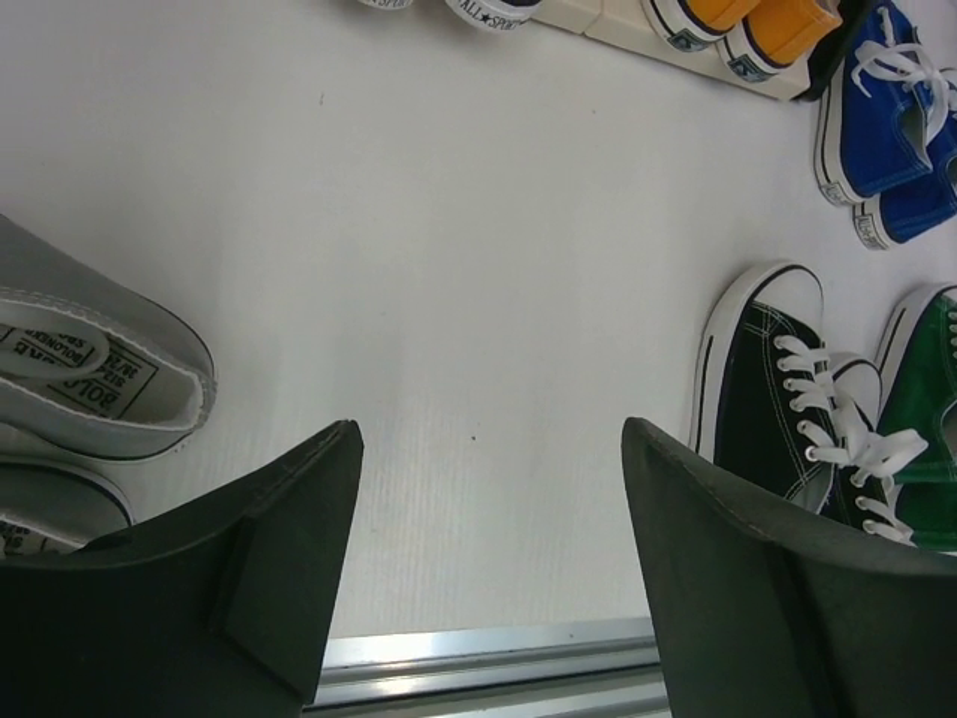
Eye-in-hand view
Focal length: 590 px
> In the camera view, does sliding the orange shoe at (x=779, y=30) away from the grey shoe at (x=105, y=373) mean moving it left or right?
right
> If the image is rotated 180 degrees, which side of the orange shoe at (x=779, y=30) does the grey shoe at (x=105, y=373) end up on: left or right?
right
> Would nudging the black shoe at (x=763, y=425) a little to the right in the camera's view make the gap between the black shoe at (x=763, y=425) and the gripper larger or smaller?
larger
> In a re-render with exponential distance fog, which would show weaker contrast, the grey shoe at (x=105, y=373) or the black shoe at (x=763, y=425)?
the black shoe
